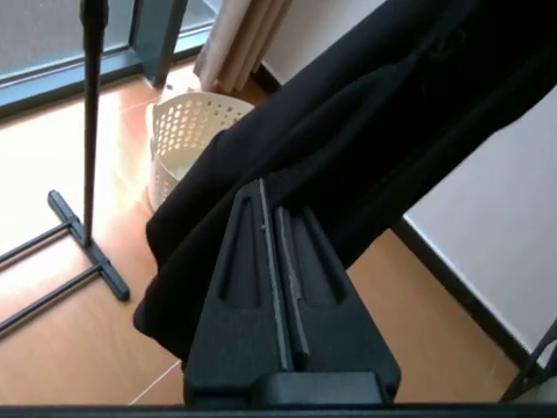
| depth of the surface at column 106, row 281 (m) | 1.05 |
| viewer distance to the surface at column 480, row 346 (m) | 1.56 |
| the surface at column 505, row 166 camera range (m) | 1.31 |
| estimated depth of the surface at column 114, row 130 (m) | 1.33 |
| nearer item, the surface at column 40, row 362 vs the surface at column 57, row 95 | surface at column 40, row 362 |
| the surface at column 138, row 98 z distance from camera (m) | 1.45 |
